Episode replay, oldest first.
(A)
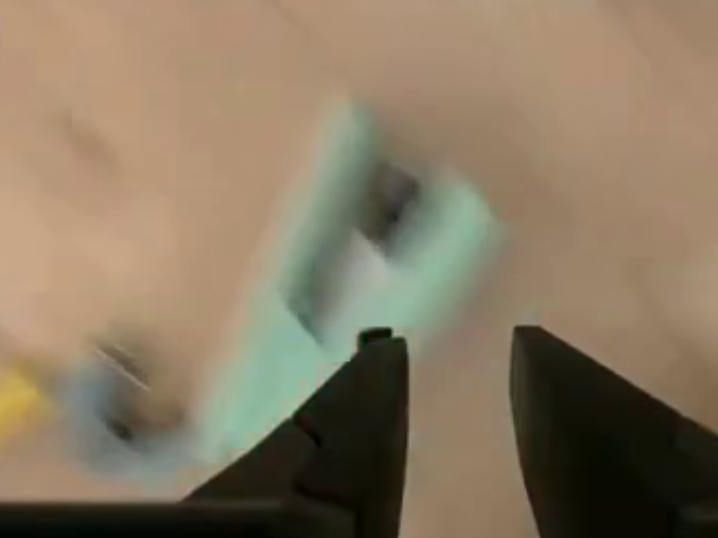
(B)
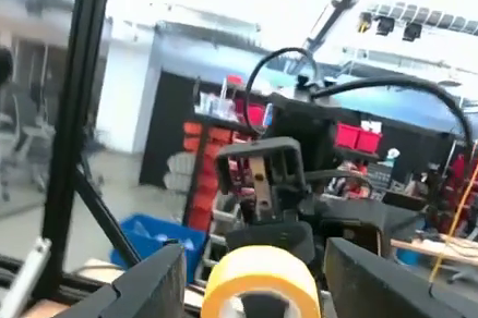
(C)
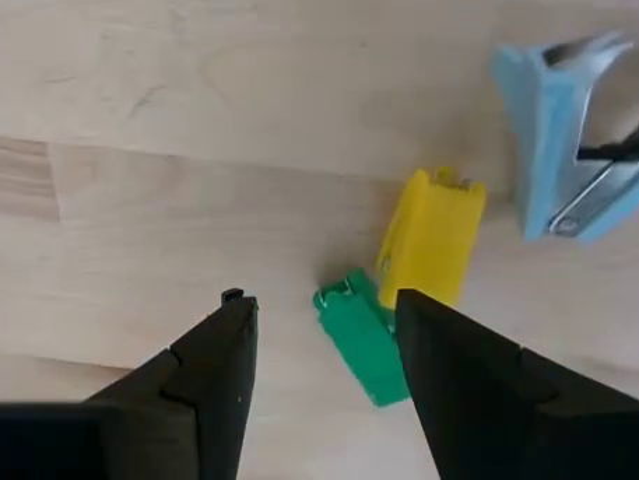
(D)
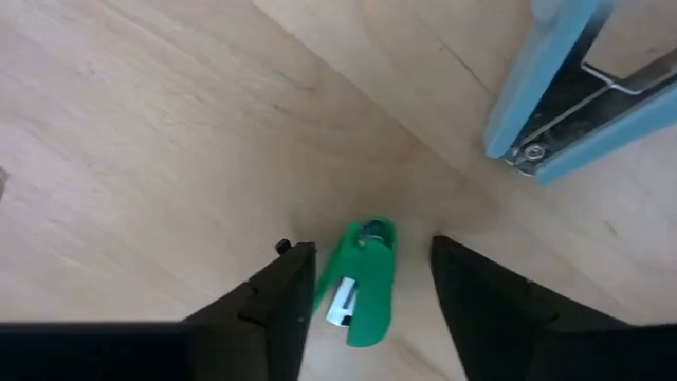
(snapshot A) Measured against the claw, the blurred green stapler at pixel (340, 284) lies left.
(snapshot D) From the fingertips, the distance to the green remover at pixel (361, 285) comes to 1.2 cm.
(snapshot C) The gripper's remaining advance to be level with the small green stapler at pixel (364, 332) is 1.6 cm.
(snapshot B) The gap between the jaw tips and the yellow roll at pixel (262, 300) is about 9.8 cm.
